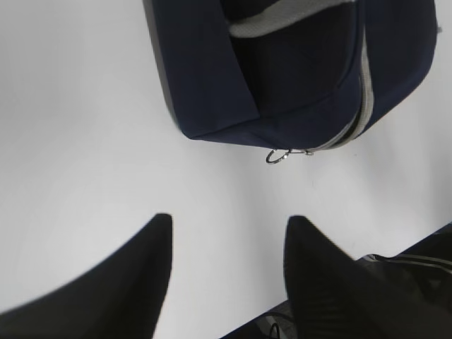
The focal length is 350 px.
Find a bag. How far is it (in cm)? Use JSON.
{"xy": [283, 74], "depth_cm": 20.8}
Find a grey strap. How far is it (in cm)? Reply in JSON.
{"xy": [283, 13], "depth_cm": 19.3}
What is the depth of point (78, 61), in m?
0.26
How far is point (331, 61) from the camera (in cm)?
18.2
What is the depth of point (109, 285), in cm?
7.2
